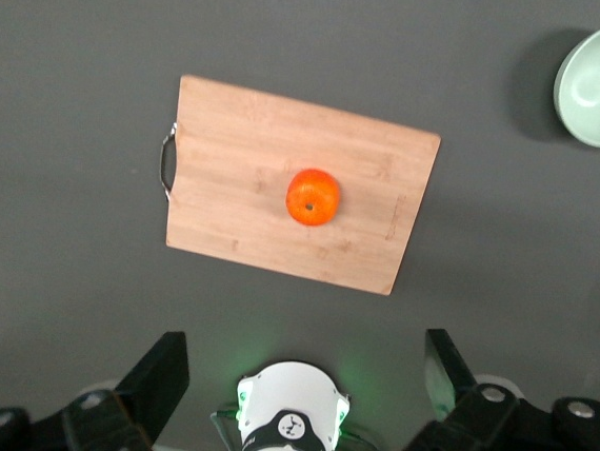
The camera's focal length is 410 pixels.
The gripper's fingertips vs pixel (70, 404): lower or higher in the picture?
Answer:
higher
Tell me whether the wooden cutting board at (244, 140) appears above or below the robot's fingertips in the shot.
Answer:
above
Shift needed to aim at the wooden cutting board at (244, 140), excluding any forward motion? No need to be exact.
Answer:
10 cm left / 11 cm up
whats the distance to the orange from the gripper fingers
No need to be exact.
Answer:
33 cm
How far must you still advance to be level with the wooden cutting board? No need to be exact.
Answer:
37 cm
